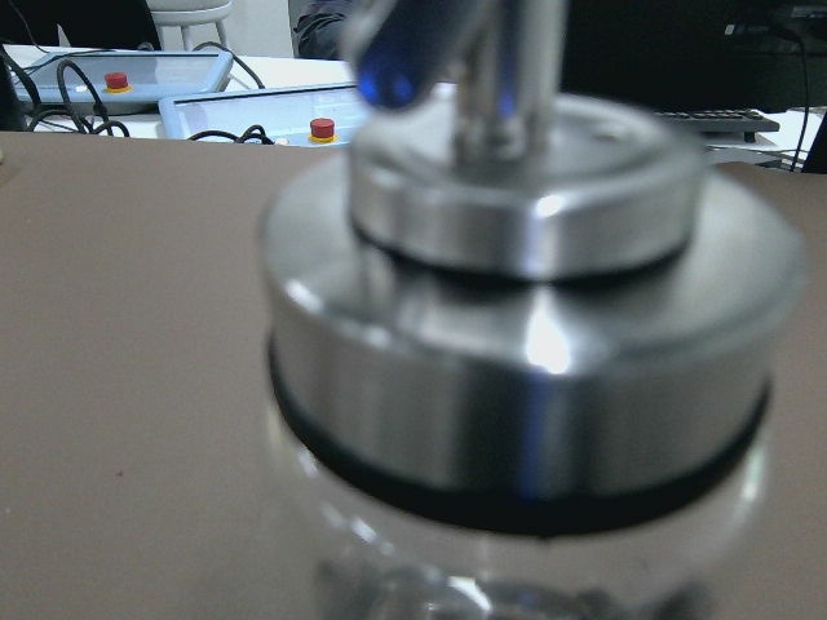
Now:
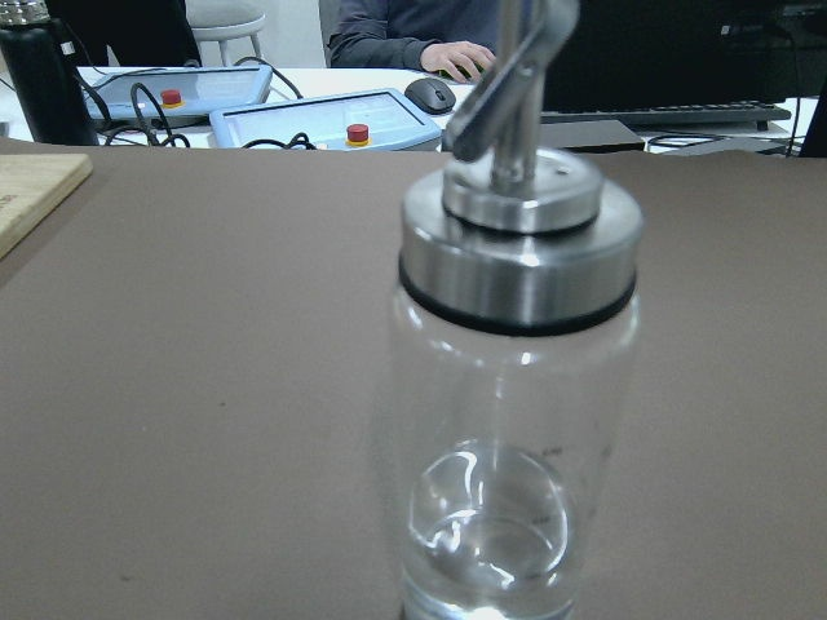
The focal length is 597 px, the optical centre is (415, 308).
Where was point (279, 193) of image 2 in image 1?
[222, 193]
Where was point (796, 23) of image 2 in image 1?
[803, 27]
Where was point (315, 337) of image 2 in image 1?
[250, 380]
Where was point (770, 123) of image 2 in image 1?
[757, 135]
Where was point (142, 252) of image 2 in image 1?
[45, 262]
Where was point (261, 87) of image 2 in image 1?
[219, 74]
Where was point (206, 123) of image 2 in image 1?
[154, 111]
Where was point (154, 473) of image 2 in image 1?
[11, 579]
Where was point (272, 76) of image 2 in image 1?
[232, 64]
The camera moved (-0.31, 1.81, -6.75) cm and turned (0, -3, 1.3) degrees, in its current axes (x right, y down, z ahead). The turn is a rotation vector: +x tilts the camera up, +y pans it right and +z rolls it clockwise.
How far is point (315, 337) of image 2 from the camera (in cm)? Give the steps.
In image 1: (250, 380)
Lens distortion: small
With the camera's turn undone = (250, 380) rotated by (0, 3, -1.3) degrees = (285, 382)
Shift in y = 382 - 337 = 45 px
Pixels from centre = 382 - 308 = 74 px
Depth = (focal length × move down - pixels from centre × move ahead) / shift = (597 × 1.81 - 74 × (-6.75)) / 45 = (1080.57 - (-499.5)) / 45 = 1580.07 / 45 = 35.1 cm
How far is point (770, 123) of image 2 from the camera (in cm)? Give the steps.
In image 1: (757, 135)
Lens distortion: small
With the camera's turn undone = (757, 135) rotated by (0, 3, -1.3) degrees = (796, 121)
Shift in x = 796 - 770 = 26 px
Pixels from centre = 796 - 415 = 381 px
Depth = (focal length × move right - pixels from centre × move ahead) / shift = (597 × (-0.31) - 381 × (-6.75)) / 26 = (-185.07 - (-2571.75)) / 26 = 2386.68 / 26 = 91.8 cm
